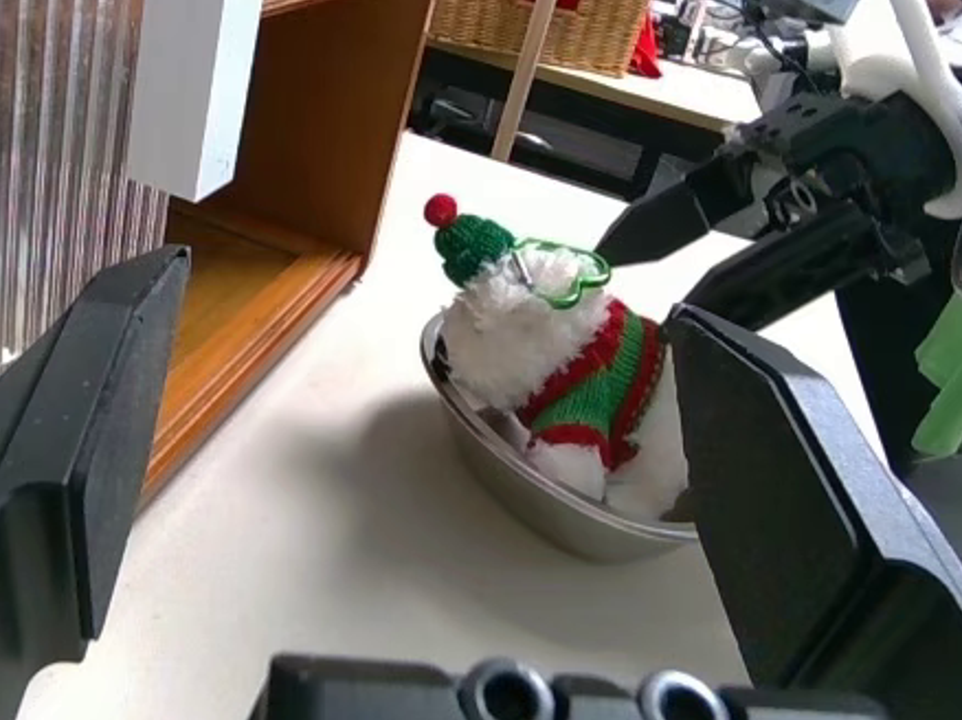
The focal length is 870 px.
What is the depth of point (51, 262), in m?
0.197
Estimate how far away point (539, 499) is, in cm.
32.1
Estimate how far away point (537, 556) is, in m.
0.329
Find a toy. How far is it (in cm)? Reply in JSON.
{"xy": [541, 336], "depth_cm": 33.0}
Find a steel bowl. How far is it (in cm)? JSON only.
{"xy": [576, 523], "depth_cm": 31.6}
